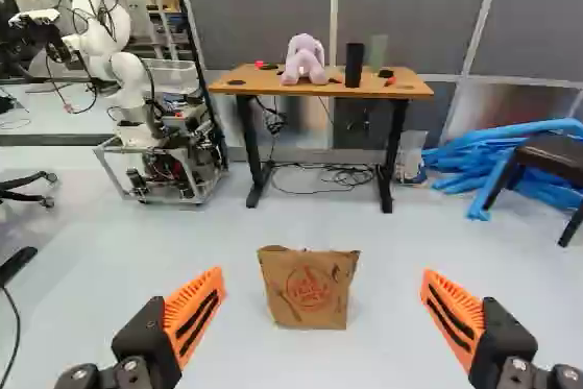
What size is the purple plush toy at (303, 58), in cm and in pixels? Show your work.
Real span ~ 20.7 cm
Endpoints: (303, 33), (304, 77)
Span in pixels = sqrt((304 - 303)**2 + (77 - 33)**2) = 44 px
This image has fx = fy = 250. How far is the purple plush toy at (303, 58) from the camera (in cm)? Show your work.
Depth = focal length * real span / span in pixels = 250 * 20.7 / 44 = 117.6 cm
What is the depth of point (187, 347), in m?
0.132
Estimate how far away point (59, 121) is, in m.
2.716
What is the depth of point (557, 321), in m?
1.019
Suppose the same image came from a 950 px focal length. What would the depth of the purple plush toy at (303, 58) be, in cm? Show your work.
Depth = focal length * real span / span in pixels = 950 * 20.7 / 44 = 446.9 cm
